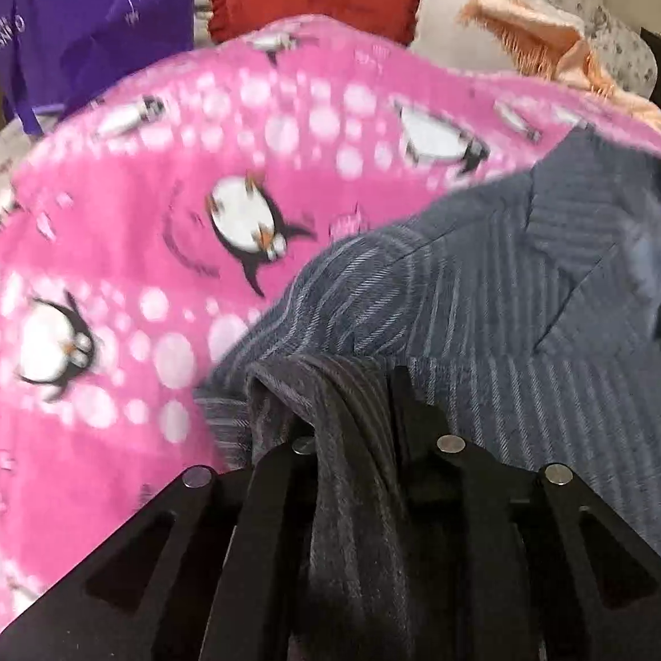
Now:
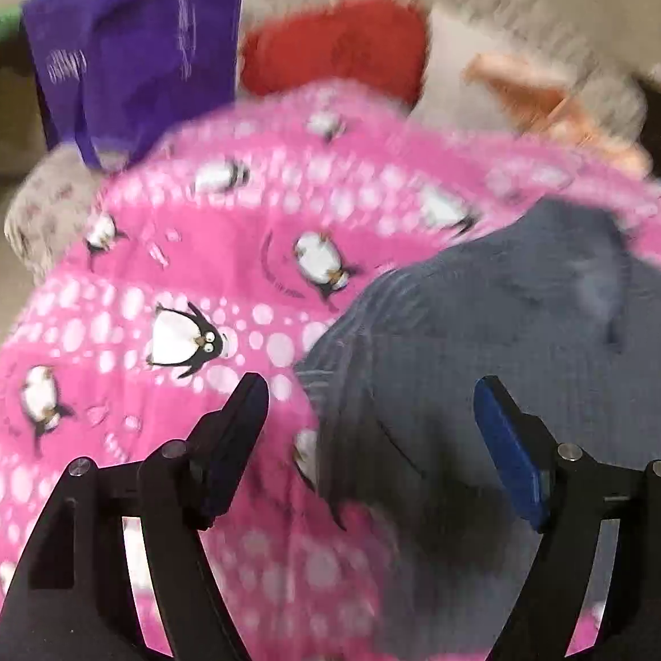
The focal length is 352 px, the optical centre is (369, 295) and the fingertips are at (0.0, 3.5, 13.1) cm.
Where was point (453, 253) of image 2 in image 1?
[447, 207]
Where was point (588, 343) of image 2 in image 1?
[637, 337]
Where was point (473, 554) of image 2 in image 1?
out of view
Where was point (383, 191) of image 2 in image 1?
[343, 115]
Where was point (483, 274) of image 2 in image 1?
[492, 237]
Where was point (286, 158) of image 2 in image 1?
[213, 84]
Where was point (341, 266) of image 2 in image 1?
[275, 226]
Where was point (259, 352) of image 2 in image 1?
[145, 365]
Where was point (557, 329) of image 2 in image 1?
[597, 320]
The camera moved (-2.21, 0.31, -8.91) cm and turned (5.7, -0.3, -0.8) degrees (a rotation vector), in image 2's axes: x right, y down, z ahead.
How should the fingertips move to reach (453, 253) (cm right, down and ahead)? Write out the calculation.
Match in image 1: (447, 207)
Lens distortion: too large to triangulate
Estimated depth ~ 24.9 cm
Right of the camera ~ 6.1 cm
Down from the camera ~ -3.1 cm
From the fingertips = (right, down, depth) - fingertips = (6.1, -3.1, 24.9) - (0.0, 3.5, 13.1) = (6.1, -6.6, 11.8) cm
Between the fingers? no
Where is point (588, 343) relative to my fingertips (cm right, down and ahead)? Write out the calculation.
Match in image 1: (637, 337)
Lens distortion: too large to triangulate
Estimated depth ~ 23.5 cm
Right of the camera ~ 17.1 cm
Down from the camera ~ 3.7 cm
From the fingertips = (right, down, depth) - fingertips = (17.1, 3.7, 23.5) - (0.0, 3.5, 13.1) = (17.1, 0.2, 10.4) cm
Between the fingers? no
